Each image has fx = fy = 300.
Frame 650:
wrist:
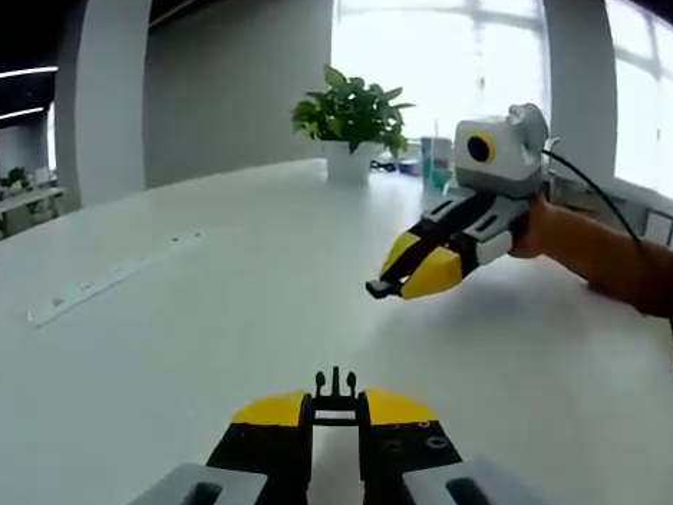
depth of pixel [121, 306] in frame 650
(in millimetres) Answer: Roughly 232 mm.
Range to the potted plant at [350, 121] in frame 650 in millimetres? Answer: The camera is 817 mm from the potted plant at [350, 121] in frame 650.
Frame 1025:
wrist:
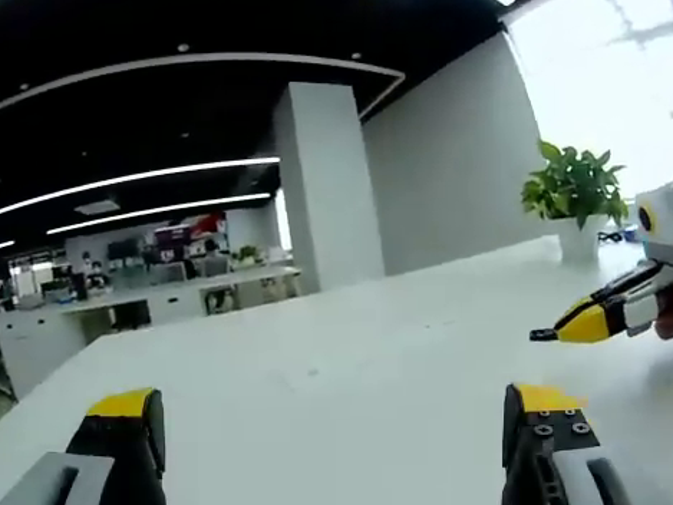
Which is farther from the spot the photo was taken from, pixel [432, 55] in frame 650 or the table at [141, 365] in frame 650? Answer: Pixel [432, 55] in frame 650, I'd say.
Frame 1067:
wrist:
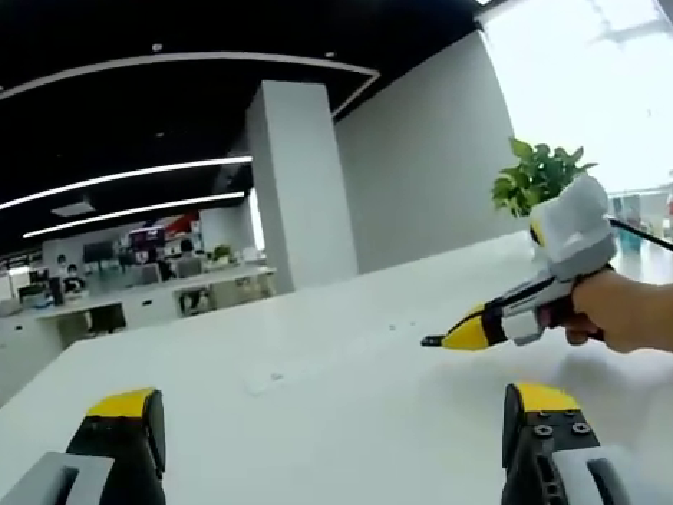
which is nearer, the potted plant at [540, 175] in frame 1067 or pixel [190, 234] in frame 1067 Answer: The potted plant at [540, 175] in frame 1067 is nearer.
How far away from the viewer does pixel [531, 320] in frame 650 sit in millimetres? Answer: The depth is 233 mm.
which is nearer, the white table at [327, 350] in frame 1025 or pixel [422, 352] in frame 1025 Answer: The nearer one is pixel [422, 352] in frame 1025.
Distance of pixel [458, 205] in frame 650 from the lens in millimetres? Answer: 253 mm.
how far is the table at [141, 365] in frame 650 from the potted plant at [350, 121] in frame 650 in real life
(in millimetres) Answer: Just about 811 mm.
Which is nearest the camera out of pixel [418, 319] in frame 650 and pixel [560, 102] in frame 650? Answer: Pixel [418, 319] in frame 650 is closer to the camera.
